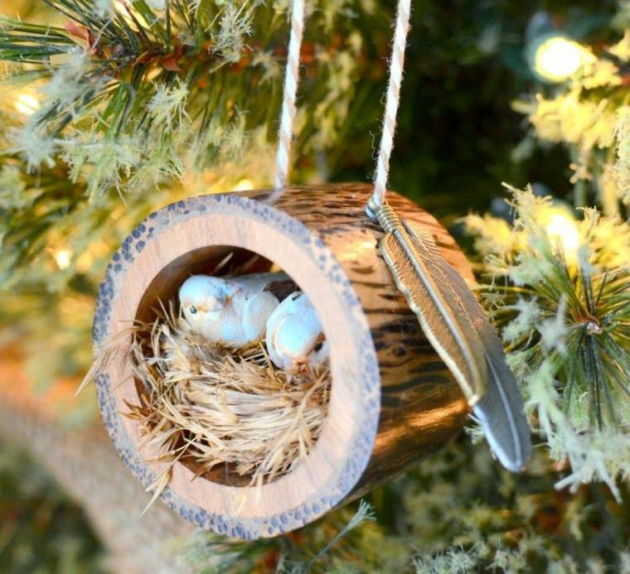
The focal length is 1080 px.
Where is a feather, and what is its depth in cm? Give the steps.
Location: (457, 334)
Edge pixels: (385, 205), (527, 458)
Span in the image = sqrt((527 - 385)**2 + (458 - 205)**2) = 290 px
Physical span ~ 5.7 cm
Distance = focal length * physical span / span in the image = 1080 * 5.7 / 290 = 21.2 cm
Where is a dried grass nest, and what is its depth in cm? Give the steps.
Location: (222, 403)
Edge pixels: (134, 372), (317, 438)
Span in the image = sqrt((317 - 134)**2 + (438 - 372)**2) = 195 px
Physical span ~ 4.2 cm
Distance = focal length * physical span / span in the image = 1080 * 4.2 / 195 = 23.3 cm
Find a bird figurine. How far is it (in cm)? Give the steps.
Location: (230, 306)
Edge pixels: (182, 311), (279, 301)
Span in the image = sqrt((279 - 182)**2 + (311 - 301)**2) = 98 px
Physical span ~ 2.2 cm
Distance = focal length * physical span / span in the image = 1080 * 2.2 / 98 = 24.2 cm
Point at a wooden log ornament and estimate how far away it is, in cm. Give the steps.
Location: (356, 330)
Edge pixels: (176, 204), (389, 475)
Span in the image = sqrt((389 - 176)**2 + (475 - 204)**2) = 345 px
Physical span ~ 6.9 cm
Distance = focal length * physical span / span in the image = 1080 * 6.9 / 345 = 21.6 cm
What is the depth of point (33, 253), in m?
0.276
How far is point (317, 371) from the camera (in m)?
0.230
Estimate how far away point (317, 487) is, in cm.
21.4
